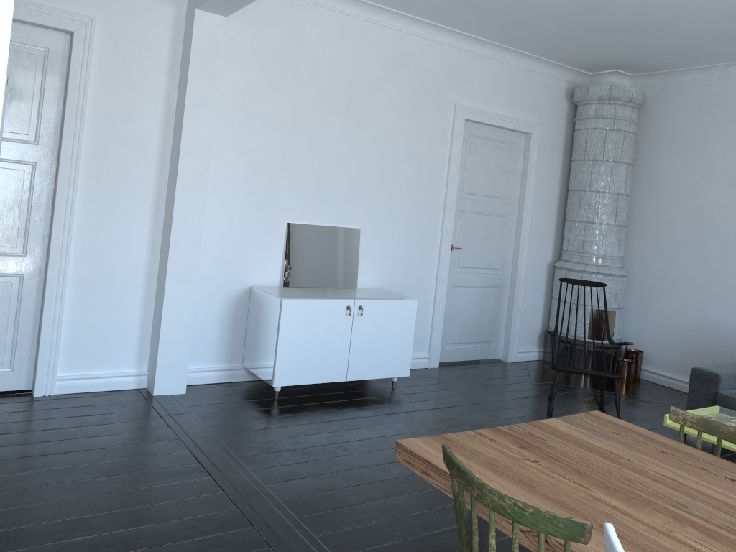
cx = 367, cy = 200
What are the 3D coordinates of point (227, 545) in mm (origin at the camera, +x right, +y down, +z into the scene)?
(-574, 1410, 2585)

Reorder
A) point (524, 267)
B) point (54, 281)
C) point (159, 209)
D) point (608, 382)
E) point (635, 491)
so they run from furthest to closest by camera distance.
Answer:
1. point (524, 267)
2. point (608, 382)
3. point (159, 209)
4. point (54, 281)
5. point (635, 491)

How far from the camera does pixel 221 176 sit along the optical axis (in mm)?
4685

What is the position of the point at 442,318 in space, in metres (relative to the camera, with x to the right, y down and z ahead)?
(0.70, 1.10, 5.92)

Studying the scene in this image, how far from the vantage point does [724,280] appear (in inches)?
228

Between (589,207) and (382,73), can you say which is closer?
(382,73)

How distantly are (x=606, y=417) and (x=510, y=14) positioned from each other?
3.56 metres

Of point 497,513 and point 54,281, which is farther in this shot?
point 54,281

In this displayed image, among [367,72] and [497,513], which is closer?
[497,513]

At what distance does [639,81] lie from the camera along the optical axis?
6.69 m

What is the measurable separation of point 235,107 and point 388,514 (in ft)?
9.80

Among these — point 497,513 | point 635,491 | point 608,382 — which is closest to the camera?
point 497,513

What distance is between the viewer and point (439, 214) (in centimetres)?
588

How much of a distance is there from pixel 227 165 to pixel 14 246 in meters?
1.49

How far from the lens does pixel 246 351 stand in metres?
4.81

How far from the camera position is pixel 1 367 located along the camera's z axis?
401 centimetres

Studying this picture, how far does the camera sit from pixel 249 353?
4.76 m

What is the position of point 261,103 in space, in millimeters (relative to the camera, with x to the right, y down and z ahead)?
(-810, -739, 4834)

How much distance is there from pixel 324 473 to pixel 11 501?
146cm

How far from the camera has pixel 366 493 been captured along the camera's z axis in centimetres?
319

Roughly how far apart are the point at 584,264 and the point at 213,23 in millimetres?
4226

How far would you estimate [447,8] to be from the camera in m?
5.15

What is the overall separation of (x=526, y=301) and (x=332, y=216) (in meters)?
2.54
